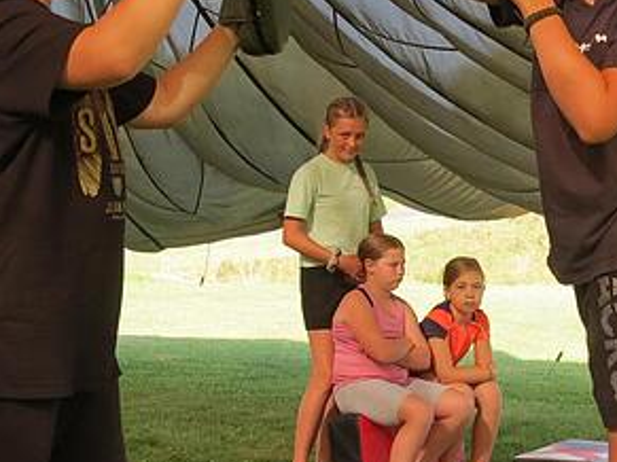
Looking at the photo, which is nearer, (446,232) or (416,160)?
(416,160)

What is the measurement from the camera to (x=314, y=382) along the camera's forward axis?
18.7ft

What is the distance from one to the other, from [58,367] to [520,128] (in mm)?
3815

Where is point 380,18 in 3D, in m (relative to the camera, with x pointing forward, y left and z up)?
(5.46, -0.29, 0.86)

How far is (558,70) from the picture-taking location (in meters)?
2.27

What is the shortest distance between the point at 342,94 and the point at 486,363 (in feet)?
5.83

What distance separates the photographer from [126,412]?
852 centimetres

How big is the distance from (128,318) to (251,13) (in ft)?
55.1

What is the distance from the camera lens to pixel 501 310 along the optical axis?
21.2 m

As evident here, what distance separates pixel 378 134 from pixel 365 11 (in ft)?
7.03

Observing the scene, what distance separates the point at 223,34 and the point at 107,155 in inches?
14.1

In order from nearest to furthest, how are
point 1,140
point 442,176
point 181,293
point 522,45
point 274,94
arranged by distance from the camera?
point 1,140, point 522,45, point 274,94, point 442,176, point 181,293

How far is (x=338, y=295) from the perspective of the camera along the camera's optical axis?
5.71 metres

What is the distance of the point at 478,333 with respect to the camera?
598 cm

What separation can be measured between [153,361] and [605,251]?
408 inches

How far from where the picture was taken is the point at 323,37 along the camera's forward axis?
5.84m

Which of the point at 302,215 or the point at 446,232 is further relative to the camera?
the point at 446,232

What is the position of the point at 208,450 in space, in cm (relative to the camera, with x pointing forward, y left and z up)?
(679, 48, -108)

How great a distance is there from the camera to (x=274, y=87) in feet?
22.8

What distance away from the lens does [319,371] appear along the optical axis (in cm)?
572

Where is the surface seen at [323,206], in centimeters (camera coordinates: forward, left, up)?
(567, -6, 10)

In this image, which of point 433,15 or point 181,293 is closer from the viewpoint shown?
point 433,15

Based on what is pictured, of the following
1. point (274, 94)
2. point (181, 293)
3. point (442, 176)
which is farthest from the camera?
point (181, 293)
